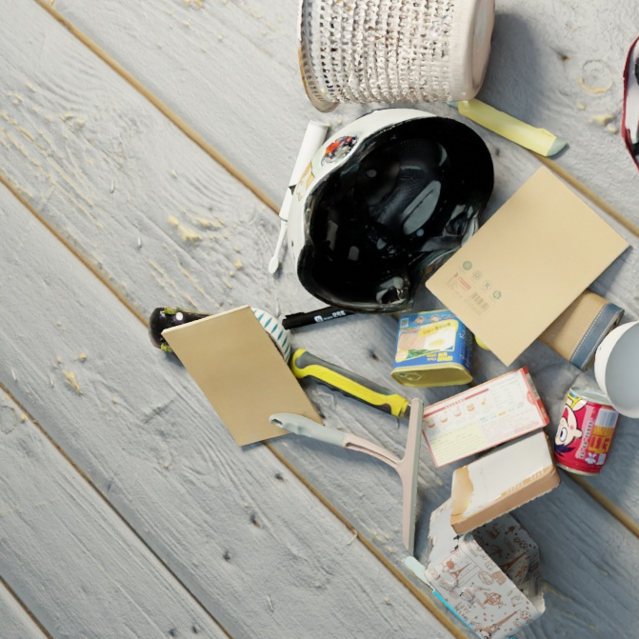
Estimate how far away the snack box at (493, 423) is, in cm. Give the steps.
Opposite edges: (425, 440), (538, 395)
Actual span across the line of sight ~ 15.3 cm
Span in the image = sqrt((538 - 425)**2 + (440 - 395)**2) = 122 px
Focal length ~ 870 px
Distance from the camera = focal length * actual span / span in the image = 870 * 15.3 / 122 = 109.1 cm
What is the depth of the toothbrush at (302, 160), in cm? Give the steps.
Opposite edges: (321, 121), (268, 271)
Actual span across the line of sight ~ 22.0 cm
Span in the image = sqrt((321 - 268)**2 + (271 - 121)**2) = 159 px
Distance from the camera = focal length * actual span / span in the image = 870 * 22.0 / 159 = 120.4 cm
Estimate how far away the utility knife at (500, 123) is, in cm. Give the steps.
Opposite edges: (452, 101), (561, 151)
Actual span across the line of sight ~ 14.9 cm
Span in the image = sqrt((561 - 452)**2 + (151 - 101)**2) = 120 px
Distance from the camera = focal length * actual span / span in the image = 870 * 14.9 / 120 = 108.0 cm
